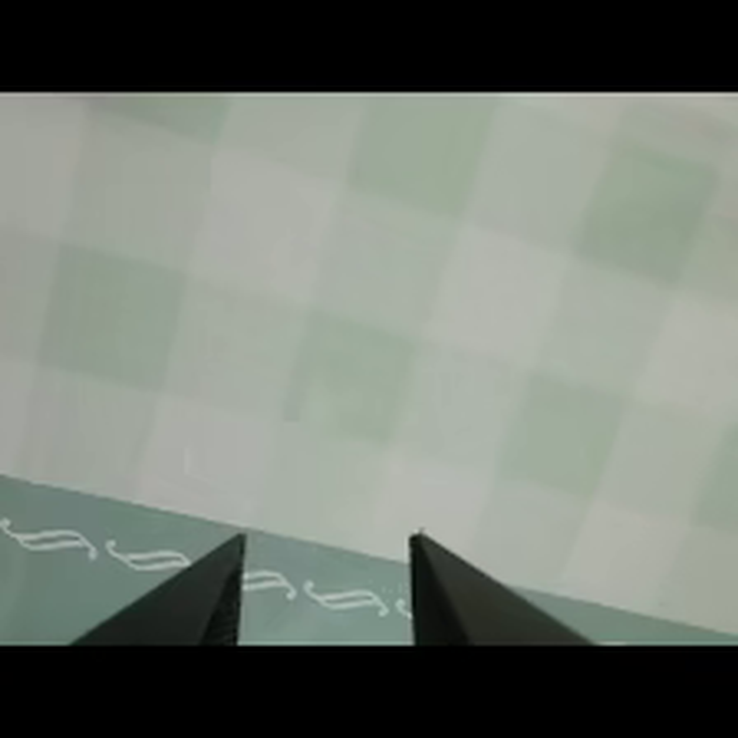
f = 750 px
What is the direct line distance between the point at <433, 304> and the point at <611, 439> in cm? Digits only.

8.5

Work out which of the point at <54, 350> and the point at <657, 565> is closer to the camera.

point at <54, 350>

Is the point at <284, 192> at a shallower depth than the point at <611, 439>?

Yes.

Tell me the distance from the camera to the point at <433, 304>. Give it in cm. Digits only.

25.0

Let me know the depth of the point at <601, 597>. Give it in cm. Digits only.

29.2

what is distance between the point at <54, 350> and the point at <601, 597>
Give it in cm. Digits only.

21.9

What distance separates the point at <561, 340> from the camera in cm? Digits only.

26.0

